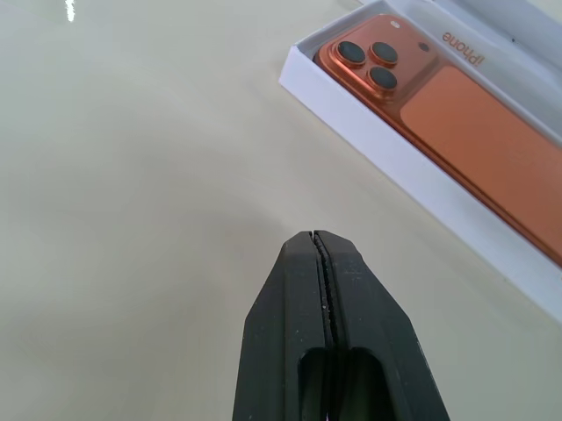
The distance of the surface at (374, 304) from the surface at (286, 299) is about 0.016 metres.
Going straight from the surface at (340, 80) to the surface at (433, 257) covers 0.082 metres.
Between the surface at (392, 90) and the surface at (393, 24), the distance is 0.050 metres.
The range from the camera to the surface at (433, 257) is 0.140 metres.
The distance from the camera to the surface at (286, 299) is 0.065 metres.
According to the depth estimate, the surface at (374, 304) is 0.065 metres from the camera.
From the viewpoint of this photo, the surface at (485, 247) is 0.141 metres away.
